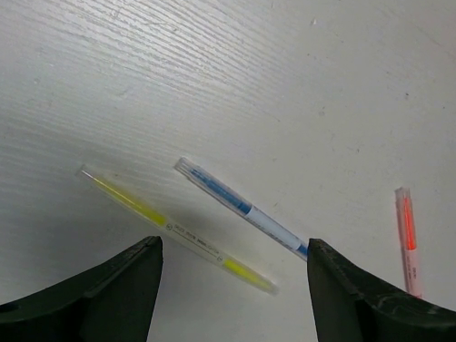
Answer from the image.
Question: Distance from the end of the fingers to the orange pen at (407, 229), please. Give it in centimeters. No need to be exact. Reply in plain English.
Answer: The straight-line distance between the gripper tips and the orange pen at (407, 229) is 19 cm.

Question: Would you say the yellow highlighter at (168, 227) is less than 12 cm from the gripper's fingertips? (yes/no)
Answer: Yes

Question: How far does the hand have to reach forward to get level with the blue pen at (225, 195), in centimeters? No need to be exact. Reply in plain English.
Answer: The gripper's remaining advance to be level with the blue pen at (225, 195) is 7 cm.

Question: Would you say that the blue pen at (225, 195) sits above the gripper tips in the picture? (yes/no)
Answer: Yes.

